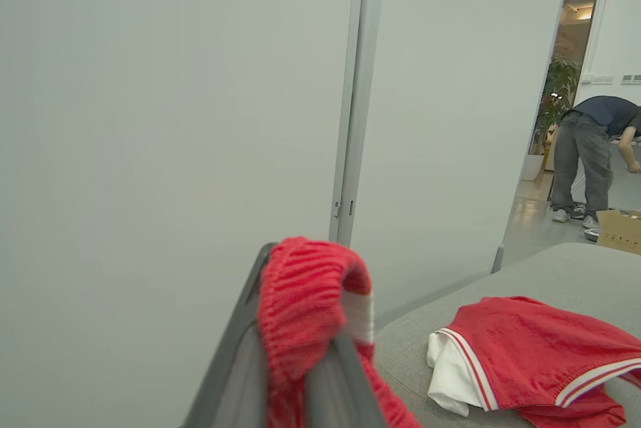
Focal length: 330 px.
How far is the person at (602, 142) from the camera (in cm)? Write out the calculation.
True size ≈ 83.0 cm
Edges: (591, 218), (610, 96)
Size in pixels = √((610 - 591)² + (218 - 96)²) = 123 px
Distance = focal length × true size / size in pixels = 330 × 83.0 / 123 = 222.7 cm
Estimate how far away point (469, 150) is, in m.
1.012
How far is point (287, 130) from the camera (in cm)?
61.4
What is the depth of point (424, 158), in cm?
88.6
